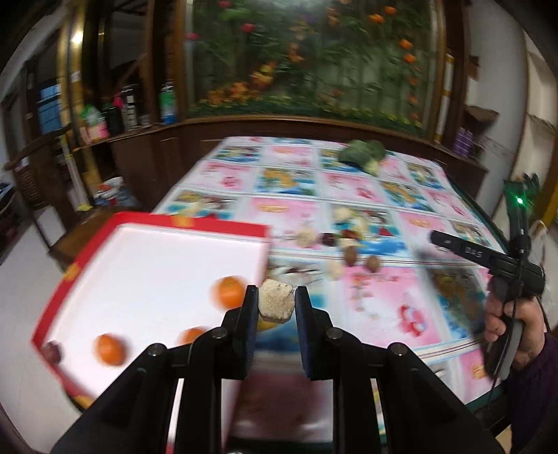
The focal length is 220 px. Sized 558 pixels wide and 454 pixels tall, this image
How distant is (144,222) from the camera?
0.30m

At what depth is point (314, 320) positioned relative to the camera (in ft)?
0.29

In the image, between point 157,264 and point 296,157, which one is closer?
point 157,264

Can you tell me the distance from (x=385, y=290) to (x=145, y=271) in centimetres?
30.8

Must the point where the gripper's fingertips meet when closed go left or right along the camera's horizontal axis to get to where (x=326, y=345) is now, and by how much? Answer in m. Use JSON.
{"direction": "right", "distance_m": 0.019}

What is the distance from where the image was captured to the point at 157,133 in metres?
1.19

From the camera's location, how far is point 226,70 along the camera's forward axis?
1.09 meters

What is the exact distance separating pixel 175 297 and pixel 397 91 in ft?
5.52

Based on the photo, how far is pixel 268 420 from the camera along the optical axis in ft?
0.43

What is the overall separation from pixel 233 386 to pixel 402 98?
172.6 cm

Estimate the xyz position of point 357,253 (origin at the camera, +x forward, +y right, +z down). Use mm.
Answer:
(298, 118, 24)

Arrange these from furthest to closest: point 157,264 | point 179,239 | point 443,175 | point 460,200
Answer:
point 443,175
point 460,200
point 179,239
point 157,264

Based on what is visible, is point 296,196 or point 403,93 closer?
point 296,196

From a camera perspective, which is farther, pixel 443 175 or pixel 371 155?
pixel 443 175

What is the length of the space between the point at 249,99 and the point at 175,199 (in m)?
1.17

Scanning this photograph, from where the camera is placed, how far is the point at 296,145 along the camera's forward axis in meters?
0.63

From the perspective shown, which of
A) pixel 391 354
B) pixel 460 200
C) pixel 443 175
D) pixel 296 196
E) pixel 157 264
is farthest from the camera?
pixel 443 175

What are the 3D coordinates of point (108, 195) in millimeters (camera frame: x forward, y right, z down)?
(1291, -1331, -322)

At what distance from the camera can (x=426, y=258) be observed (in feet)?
0.95

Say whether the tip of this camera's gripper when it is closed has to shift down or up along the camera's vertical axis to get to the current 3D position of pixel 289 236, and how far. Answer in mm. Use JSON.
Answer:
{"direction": "up", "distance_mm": 34}

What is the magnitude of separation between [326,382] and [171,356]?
153mm

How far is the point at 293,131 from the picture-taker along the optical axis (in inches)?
49.29

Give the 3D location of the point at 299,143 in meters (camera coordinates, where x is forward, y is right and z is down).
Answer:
(0.641, 0.071, -0.298)

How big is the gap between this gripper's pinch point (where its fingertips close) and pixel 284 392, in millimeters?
105

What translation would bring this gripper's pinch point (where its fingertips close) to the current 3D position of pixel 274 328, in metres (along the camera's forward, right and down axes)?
(0.076, -0.002, 0.060)

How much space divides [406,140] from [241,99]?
3.736ft

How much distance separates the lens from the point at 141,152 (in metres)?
1.23
